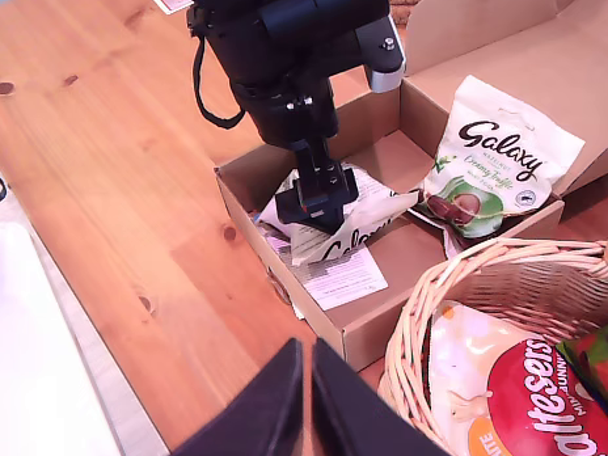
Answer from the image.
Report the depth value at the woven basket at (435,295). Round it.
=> It's about 35 centimeters away.
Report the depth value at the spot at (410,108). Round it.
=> It's about 58 centimeters away.
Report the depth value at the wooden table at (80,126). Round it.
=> It's about 67 centimeters away.
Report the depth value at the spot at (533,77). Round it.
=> It's about 56 centimeters away.
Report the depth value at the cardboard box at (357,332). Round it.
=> It's about 40 centimeters away.
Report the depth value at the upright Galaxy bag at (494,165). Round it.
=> It's about 48 centimeters away.
